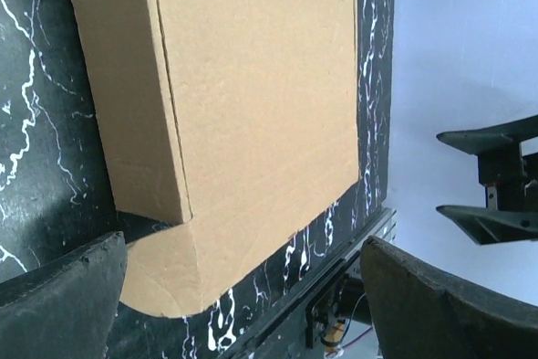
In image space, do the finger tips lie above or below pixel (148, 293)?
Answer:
In the image, the finger tips are above pixel (148, 293).
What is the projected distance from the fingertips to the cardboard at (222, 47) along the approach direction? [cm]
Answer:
Around 12.3 centimetres forward.
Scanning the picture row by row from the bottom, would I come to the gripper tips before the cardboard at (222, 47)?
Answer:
Yes.
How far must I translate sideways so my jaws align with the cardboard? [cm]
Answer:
Should be 1.2 centimetres to the left.
